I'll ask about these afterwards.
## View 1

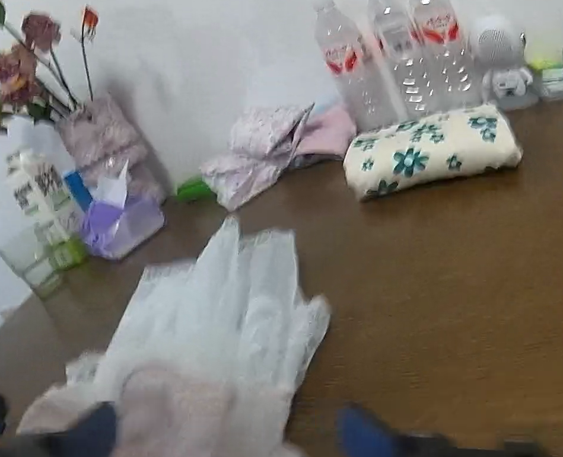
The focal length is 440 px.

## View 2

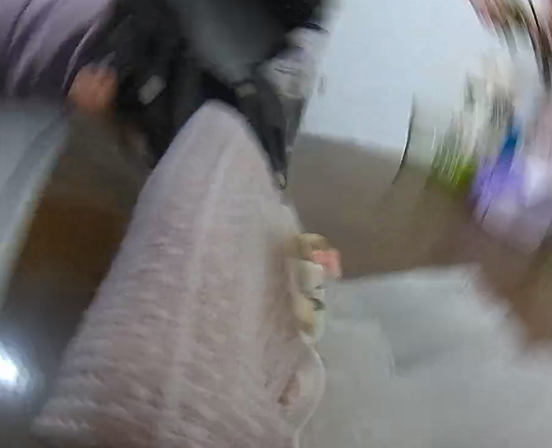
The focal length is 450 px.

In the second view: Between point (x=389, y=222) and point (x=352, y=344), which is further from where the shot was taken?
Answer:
point (x=389, y=222)
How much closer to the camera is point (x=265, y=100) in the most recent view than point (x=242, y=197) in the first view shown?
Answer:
15.4 inches
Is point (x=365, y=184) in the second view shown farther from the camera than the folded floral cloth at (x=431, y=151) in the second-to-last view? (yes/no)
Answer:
yes
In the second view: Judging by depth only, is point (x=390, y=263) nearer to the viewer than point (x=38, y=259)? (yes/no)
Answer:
no
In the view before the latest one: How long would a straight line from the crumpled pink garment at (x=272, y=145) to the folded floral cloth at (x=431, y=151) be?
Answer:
roughly 10.6 inches
